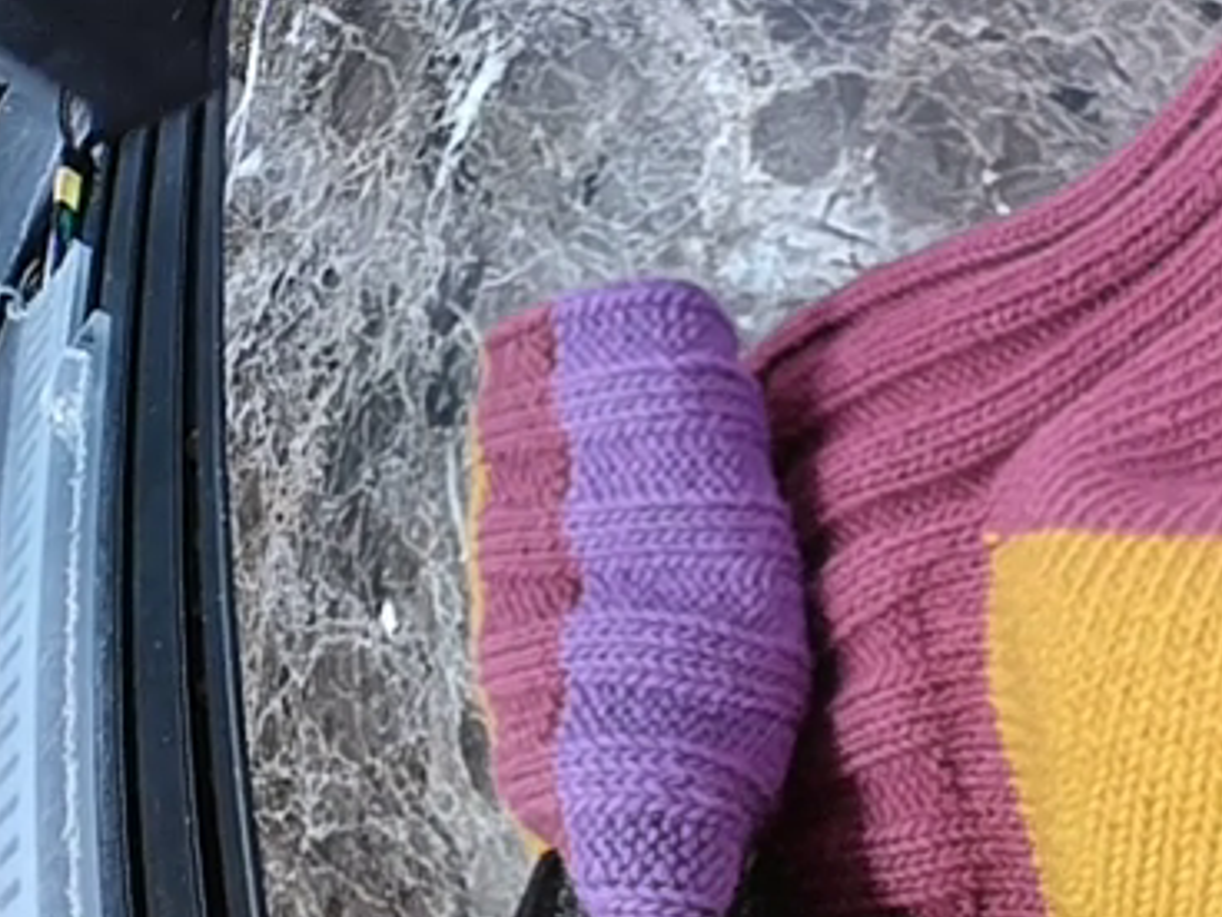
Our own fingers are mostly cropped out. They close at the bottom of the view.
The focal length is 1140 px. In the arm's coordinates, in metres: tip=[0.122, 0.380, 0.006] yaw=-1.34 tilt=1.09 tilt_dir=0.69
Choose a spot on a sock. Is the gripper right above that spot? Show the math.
Sock: at (642, 612)
Spot straight below the gripper: (736, 892)
Gap right in the image ≈ 0.012 m, ignoring height (the point only appears left of the landing spot because of the viewpoint)
Gap up in the image ≈ 0.023 m
Image right, in the arm's axes = (cos(yaw), sin(yaw)) = (cos(-1.34), sin(-1.34)) = (0.229, -0.973)
Image up, in the arm's axes = (-sin(yaw), cos(yaw)) = (0.973, 0.229)
Move = gap right × image right + gap up × image up = 0.012 × (0.229, -0.973) + 0.023 × (0.973, 0.229) = (0.025, -0.006) m
Target = tip + move = (0.122, 0.380) + (0.025, -0.006) = (0.147, 0.374) m
Distance to move = √(0.025² + (-0.006)²) = 0.026 m
Lined up (within 0.02 m)? 0.026 ≥ 0.02, so no
